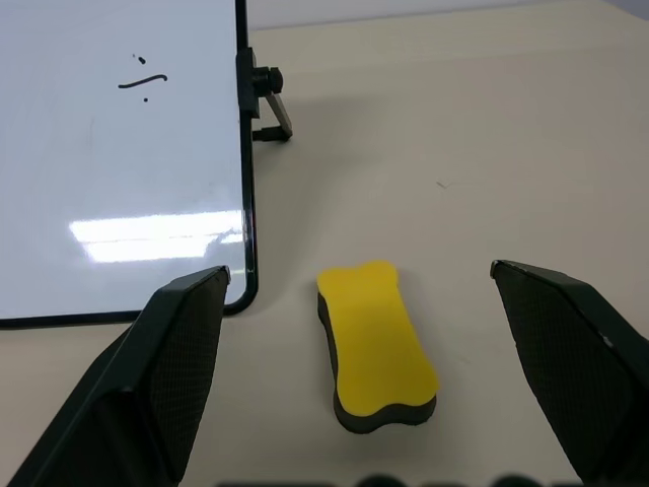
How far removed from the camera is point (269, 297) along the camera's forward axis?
0.197 metres

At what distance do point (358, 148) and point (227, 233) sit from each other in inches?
5.01

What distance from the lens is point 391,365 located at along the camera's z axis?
146 millimetres

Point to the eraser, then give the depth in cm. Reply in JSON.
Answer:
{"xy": [375, 344], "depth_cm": 15.3}

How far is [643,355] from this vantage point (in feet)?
0.202

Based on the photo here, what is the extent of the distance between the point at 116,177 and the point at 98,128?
0.028 m

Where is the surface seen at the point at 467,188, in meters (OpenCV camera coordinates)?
(0.092, -0.034, 0.245)

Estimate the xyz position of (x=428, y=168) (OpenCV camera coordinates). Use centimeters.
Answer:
(7.1, -4.8, 26.0)

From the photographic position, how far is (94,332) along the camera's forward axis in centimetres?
18.7

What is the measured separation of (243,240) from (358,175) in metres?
0.100

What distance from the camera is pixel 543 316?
3.18 inches

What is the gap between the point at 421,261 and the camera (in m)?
0.206

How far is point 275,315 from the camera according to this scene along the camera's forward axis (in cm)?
19.0

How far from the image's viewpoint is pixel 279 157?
274 mm

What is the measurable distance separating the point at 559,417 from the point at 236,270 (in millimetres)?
143
